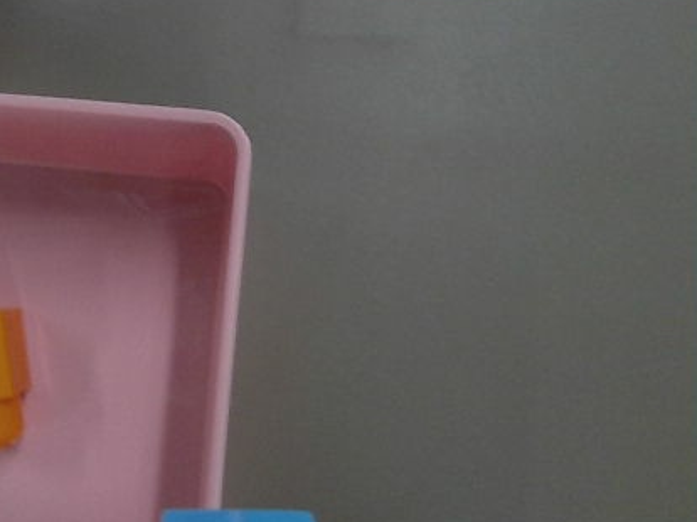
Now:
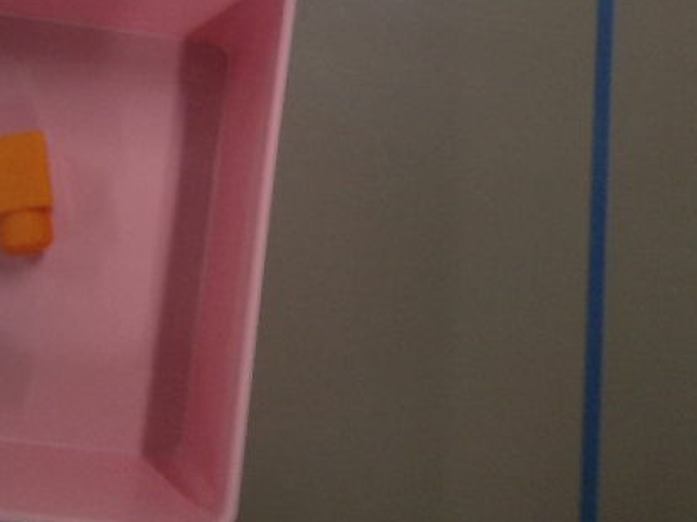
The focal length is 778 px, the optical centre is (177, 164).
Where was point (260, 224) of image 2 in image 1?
[214, 469]
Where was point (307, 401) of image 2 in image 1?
out of view
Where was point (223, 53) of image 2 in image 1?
[221, 191]
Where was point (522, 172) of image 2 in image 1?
[608, 324]
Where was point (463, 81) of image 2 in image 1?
[525, 209]
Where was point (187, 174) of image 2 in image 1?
[182, 338]
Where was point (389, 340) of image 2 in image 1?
out of view
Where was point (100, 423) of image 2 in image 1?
out of view
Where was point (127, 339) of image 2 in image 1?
out of view
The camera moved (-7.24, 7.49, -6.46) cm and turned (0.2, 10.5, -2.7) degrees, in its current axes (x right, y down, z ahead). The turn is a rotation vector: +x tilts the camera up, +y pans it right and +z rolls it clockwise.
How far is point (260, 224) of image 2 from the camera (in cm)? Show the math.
Match in image 1: (214, 469)
Lens distortion: small
Without the rotation = (214, 469) rotated by (-0.2, -10.5, 2.7) degrees = (56, 473)
Shift in y = 473 - 224 = 249 px
Pixels from centre = 473 - 164 = 309 px
Depth = (focal length · move down - pixels from centre · move ahead) / shift = (778 · 7.49 - 309 · (-6.46)) / 249 = (5827.22 - (-1996.14)) / 249 = 7823.36 / 249 = 31.4 cm
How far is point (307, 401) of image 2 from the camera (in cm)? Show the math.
Match in image 1: out of view, so can't triangulate
Estimated depth ≈ 40.5 cm
